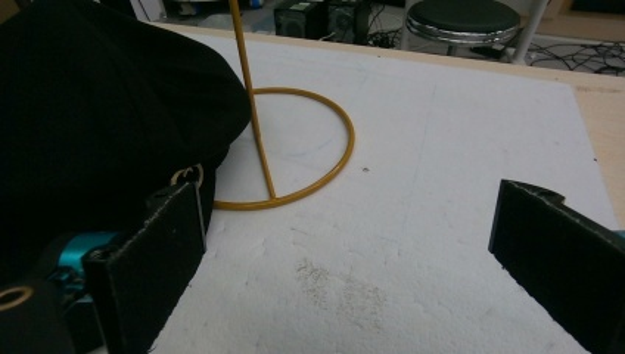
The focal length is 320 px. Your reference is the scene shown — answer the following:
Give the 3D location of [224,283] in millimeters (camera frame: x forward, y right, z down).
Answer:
(175, -48, 59)

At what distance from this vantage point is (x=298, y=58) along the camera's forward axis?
38.0 centimetres

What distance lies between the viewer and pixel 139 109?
0.151 metres

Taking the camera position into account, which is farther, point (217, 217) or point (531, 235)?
point (217, 217)

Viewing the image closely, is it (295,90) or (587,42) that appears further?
(587,42)

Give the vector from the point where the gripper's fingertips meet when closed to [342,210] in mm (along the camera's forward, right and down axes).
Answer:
(97, 11, 15)

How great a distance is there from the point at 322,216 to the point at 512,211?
0.130 meters

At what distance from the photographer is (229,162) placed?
0.247 metres

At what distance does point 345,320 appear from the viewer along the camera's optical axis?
158 mm

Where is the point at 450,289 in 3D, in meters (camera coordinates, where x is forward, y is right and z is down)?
(0.167, 0.072, 0.059)

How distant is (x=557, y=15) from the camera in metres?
1.907

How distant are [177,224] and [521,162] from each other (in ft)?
0.803

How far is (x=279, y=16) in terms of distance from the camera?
1.496 meters

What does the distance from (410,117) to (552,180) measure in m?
0.115

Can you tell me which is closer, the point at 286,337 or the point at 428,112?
the point at 286,337

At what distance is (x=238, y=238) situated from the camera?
0.196m

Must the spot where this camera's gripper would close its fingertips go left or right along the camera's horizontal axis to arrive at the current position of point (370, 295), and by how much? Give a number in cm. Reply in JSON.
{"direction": "right", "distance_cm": 2.2}

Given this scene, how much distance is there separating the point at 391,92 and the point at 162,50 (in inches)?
8.08

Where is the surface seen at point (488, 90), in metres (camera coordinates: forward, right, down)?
(0.311, 0.172, -0.084)

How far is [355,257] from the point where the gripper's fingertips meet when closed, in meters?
0.083

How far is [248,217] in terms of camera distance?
8.17 inches

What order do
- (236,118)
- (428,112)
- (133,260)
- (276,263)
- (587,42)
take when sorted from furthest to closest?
1. (587,42)
2. (428,112)
3. (236,118)
4. (276,263)
5. (133,260)

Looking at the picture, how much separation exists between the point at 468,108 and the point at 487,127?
0.103 feet

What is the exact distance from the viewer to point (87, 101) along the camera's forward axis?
14.9 centimetres

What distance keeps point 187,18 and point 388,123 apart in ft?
8.942

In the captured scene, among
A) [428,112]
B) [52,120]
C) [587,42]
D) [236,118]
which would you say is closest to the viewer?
[52,120]

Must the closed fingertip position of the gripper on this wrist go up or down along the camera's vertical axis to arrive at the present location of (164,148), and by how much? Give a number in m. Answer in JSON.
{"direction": "up", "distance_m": 0.020}
